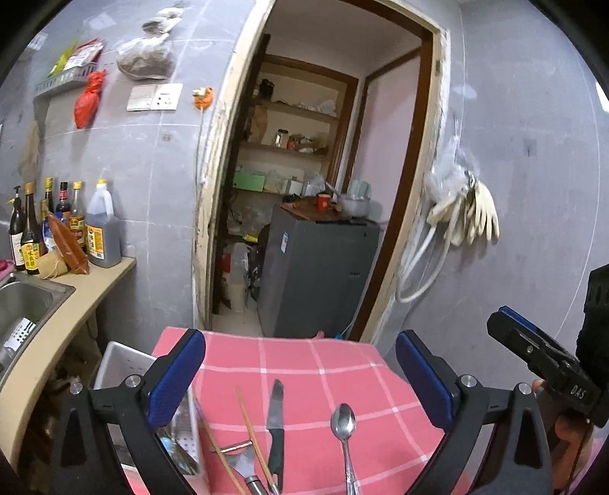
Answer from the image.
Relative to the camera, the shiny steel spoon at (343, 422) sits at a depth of 27.8 cm.
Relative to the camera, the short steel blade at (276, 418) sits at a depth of 28.5 cm.
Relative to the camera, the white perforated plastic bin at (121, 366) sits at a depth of 15.8 cm.
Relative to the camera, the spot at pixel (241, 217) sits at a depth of 193.9 cm.
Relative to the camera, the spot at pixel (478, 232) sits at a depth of 55.6 cm.
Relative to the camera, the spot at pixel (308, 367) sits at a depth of 38.9 cm.
